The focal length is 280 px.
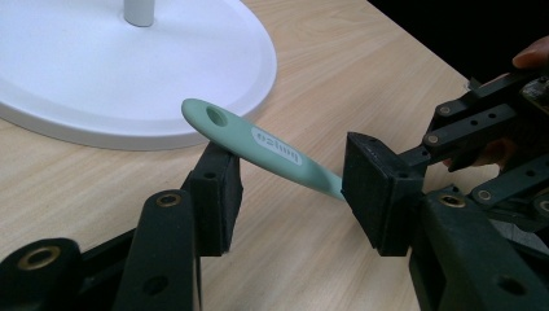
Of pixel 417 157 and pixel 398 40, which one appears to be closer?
pixel 417 157

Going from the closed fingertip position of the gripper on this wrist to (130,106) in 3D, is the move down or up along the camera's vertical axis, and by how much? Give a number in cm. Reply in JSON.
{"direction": "up", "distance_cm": 2.8}

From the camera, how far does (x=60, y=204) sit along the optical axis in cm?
12.3

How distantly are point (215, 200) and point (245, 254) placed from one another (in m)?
0.075

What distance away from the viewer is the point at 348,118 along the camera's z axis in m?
0.244

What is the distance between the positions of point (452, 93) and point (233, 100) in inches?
12.73

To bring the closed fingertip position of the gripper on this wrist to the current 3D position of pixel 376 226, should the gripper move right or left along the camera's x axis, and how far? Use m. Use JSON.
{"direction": "right", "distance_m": 0.020}

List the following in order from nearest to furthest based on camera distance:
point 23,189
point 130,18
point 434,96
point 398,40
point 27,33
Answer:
point 23,189 < point 27,33 < point 130,18 < point 434,96 < point 398,40

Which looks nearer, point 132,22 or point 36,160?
point 36,160

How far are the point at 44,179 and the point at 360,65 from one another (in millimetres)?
293

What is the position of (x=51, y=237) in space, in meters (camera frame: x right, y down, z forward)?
(-0.092, 0.034, 0.114)

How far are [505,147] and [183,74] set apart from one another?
0.680 feet

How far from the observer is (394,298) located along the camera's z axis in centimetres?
16.0

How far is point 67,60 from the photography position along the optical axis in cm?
15.3

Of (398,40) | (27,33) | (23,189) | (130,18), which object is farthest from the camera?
(398,40)

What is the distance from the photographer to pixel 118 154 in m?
0.145

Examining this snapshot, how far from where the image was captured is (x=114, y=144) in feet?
0.470

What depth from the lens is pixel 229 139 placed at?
0.087 m

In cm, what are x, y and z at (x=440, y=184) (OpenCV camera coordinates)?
(14.4, 2.5, 24.1)

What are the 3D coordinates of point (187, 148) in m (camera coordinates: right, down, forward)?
(-0.051, -0.004, 0.164)

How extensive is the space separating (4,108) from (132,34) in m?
0.087

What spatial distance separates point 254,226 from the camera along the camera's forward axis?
0.152 m

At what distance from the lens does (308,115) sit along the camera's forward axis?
0.225 m

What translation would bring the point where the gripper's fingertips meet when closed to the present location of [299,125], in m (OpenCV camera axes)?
(0.009, -0.025, 0.103)

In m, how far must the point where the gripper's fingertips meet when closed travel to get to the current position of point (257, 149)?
0.025

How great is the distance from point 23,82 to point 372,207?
16.8 cm

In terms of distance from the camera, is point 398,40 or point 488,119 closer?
point 488,119
